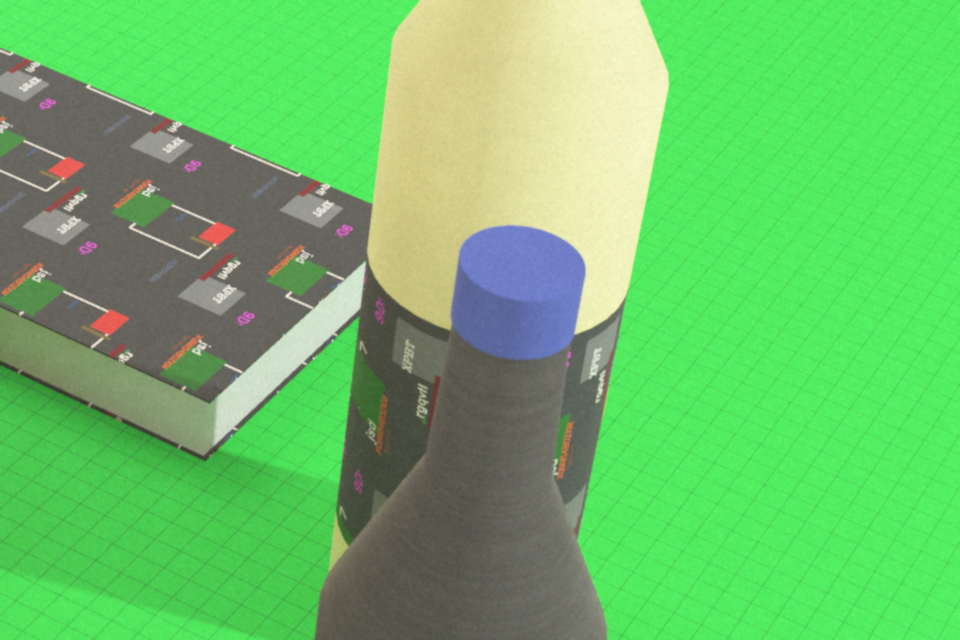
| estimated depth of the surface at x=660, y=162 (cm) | 118.5 |
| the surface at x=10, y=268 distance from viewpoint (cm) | 100.8 |
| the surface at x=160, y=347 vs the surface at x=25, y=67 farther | surface at x=25, y=67 |
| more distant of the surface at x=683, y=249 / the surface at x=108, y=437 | surface at x=683, y=249 |
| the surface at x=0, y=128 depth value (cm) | 108.6 |
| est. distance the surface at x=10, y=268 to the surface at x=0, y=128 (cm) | 10.1 |
